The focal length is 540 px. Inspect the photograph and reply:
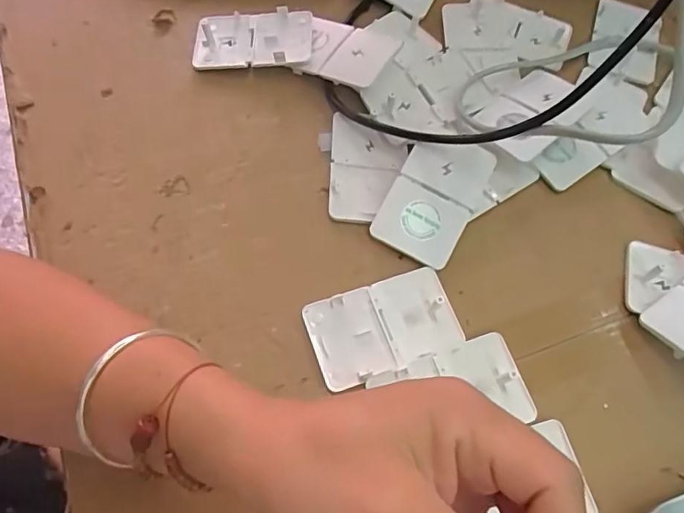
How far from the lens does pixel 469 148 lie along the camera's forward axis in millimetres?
343

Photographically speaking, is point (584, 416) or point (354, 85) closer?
point (584, 416)

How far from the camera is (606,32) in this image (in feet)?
1.45

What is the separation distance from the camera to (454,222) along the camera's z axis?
13.42 inches

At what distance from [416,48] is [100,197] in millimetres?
255

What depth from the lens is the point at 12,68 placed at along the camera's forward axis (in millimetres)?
374

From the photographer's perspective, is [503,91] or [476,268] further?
[503,91]

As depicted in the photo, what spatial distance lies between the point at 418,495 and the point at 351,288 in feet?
0.58

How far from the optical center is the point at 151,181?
1.140 feet

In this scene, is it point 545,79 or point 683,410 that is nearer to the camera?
point 683,410

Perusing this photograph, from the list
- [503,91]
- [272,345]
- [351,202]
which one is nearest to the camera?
[272,345]

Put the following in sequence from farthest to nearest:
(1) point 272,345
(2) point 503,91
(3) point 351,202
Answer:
(2) point 503,91, (3) point 351,202, (1) point 272,345

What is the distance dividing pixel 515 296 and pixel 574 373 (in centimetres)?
5.6

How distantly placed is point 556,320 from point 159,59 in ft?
1.08

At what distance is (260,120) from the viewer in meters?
0.38

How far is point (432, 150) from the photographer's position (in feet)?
1.13

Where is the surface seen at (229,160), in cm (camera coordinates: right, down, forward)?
(-7.5, -6.5, 35.9)

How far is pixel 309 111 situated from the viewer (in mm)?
383

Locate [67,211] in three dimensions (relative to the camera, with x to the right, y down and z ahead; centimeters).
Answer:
(-16.9, -2.8, 33.1)

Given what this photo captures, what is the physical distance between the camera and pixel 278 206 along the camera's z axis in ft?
1.14

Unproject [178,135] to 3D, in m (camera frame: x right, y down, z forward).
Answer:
(-0.112, -0.083, 0.366)

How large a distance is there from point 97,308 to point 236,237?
0.344 ft

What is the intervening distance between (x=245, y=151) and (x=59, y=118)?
127 mm
